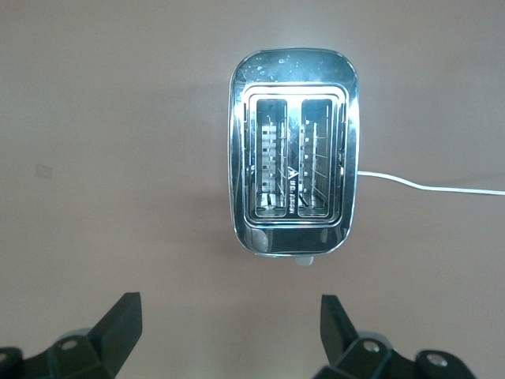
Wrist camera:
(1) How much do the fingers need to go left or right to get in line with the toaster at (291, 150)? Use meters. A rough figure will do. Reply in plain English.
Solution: Compared with the fingertips, the toaster at (291, 150) sits off to the side by 0.06 meters right.
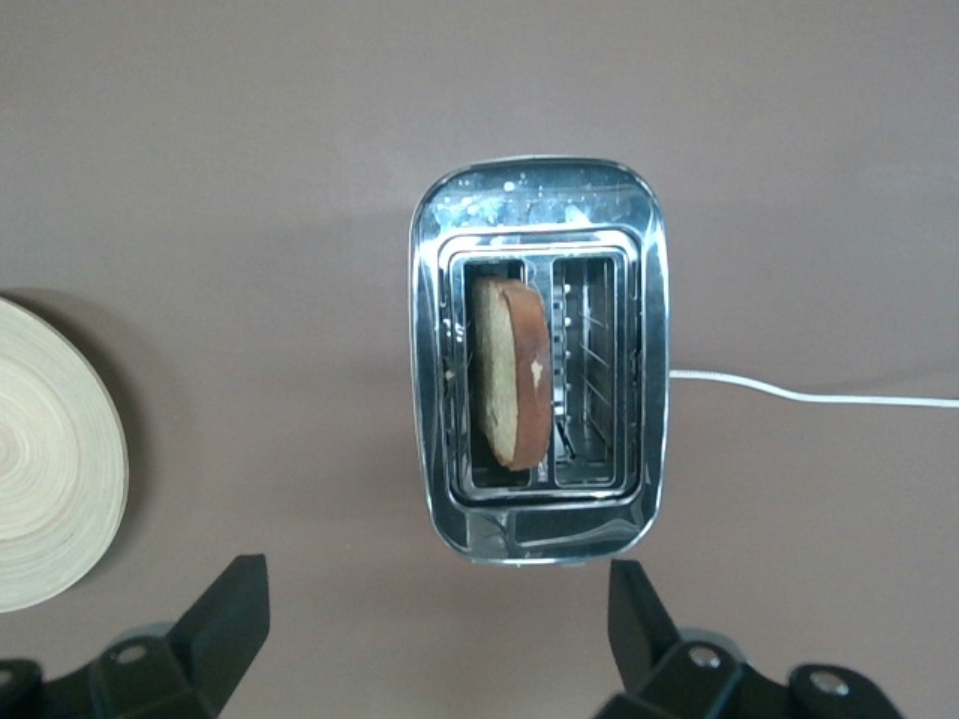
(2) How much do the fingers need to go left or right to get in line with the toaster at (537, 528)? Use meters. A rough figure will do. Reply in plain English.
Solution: Compared with the fingertips, the toaster at (537, 528) sits off to the side by 0.05 meters right.
